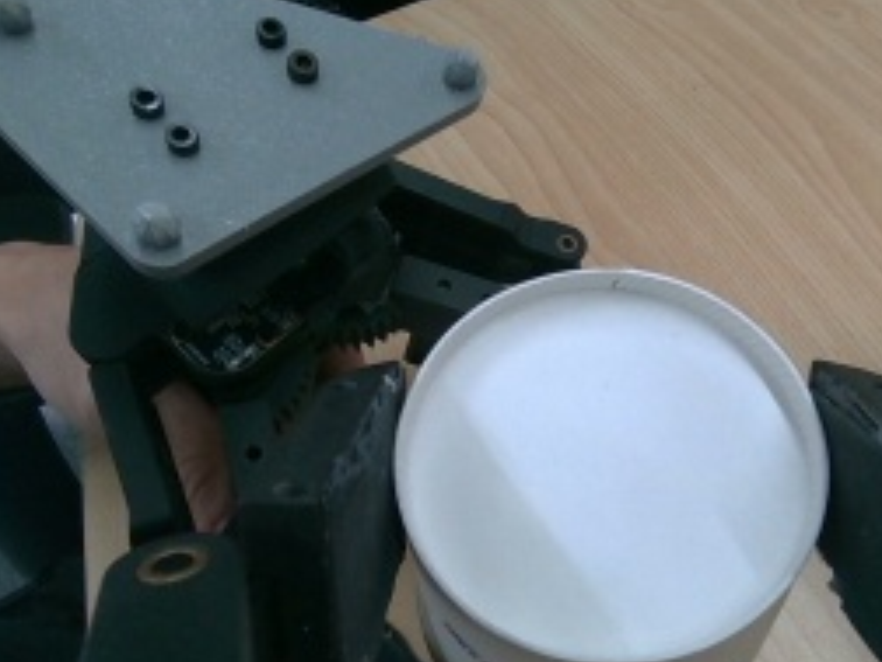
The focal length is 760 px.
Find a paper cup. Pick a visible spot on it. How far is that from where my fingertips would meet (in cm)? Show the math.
Where the fingertips would meet: at (597, 418), depth ~ 11.2 cm
Paper cup: at (614, 457), depth ~ 8.6 cm
Forward = object depth - fingertip depth = 8.6 - 11.2 = -2.6 cm
Right of the fingertips ~ 0.0 cm
Down from the fingertips ~ 0.3 cm
Distance = sqrt(forward**2 + right**2 + down**2) = sqrt((-2.6)**2 + 0.0**2 + 0.3**2) = 2.6 cm
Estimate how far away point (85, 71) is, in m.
0.11
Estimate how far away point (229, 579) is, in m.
0.06
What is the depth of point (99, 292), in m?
0.15
